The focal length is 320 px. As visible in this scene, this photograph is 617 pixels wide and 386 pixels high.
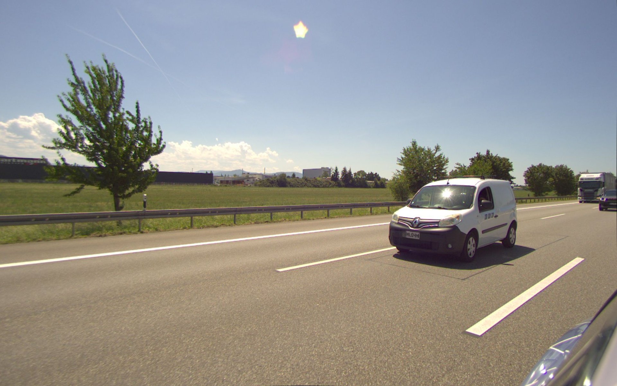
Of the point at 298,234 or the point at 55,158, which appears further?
the point at 55,158

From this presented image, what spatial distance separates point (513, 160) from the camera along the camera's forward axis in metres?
49.5

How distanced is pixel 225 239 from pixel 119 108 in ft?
34.9

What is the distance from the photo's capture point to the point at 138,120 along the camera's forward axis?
55.0ft

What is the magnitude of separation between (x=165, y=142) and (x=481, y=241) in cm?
1615

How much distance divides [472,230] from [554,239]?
502 centimetres

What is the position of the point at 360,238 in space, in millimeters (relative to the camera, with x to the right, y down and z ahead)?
(1733, 1452, 9819)

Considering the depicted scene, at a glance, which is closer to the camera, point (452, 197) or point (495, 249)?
point (495, 249)

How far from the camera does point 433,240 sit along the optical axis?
7078mm

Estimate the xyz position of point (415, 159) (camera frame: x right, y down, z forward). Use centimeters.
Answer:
(1190, -302, 3402)

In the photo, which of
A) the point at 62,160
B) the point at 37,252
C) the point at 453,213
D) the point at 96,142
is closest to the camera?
the point at 453,213

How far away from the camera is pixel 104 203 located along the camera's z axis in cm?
3975

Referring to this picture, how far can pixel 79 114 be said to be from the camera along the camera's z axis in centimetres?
1478

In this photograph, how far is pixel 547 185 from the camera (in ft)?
218

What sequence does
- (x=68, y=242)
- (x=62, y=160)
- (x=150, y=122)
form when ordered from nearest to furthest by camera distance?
(x=68, y=242) → (x=62, y=160) → (x=150, y=122)

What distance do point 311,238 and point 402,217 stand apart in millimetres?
3147

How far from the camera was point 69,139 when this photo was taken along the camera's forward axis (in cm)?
1482

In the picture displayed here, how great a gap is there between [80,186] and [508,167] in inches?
2076

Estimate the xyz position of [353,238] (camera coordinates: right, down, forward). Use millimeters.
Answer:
(1520, 1461, 9904)

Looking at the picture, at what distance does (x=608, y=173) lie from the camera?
43.2 metres

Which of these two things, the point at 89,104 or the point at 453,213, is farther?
the point at 89,104

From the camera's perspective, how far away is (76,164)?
48.4ft

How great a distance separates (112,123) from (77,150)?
2085mm
